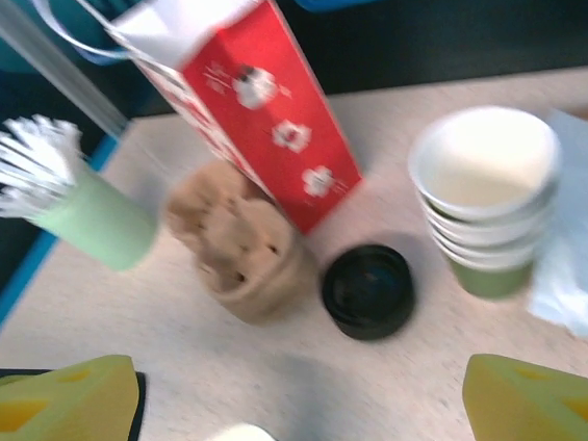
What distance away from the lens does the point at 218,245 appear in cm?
44.4

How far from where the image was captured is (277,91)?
0.40 m

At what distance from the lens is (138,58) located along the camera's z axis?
415 millimetres

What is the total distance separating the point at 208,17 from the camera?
402 millimetres

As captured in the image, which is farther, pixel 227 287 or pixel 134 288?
pixel 134 288

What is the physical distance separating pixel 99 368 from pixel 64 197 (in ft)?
1.68

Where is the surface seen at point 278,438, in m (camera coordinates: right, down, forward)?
(-0.015, 0.215, 0.397)

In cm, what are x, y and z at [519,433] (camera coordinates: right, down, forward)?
(4.0, 3.8, 7.1)

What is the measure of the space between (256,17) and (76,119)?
2.214ft

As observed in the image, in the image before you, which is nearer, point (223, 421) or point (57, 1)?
point (223, 421)

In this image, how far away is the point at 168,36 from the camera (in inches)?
17.55

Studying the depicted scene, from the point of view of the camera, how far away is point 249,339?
0.47 meters

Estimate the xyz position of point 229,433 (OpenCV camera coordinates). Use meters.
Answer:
(-0.049, 0.161, 0.306)

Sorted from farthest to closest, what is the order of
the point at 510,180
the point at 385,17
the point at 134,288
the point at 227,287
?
the point at 134,288 > the point at 385,17 > the point at 227,287 > the point at 510,180

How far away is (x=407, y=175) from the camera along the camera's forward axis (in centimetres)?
50.9

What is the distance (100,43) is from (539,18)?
0.69 meters

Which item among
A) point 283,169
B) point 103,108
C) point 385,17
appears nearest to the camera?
point 283,169

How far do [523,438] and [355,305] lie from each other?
0.33 meters

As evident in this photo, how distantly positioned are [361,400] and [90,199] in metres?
0.42

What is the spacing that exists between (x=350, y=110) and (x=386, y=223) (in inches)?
8.59

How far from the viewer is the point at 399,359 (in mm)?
392

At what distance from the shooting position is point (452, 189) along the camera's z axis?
30.1 centimetres

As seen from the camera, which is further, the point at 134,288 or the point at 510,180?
the point at 134,288
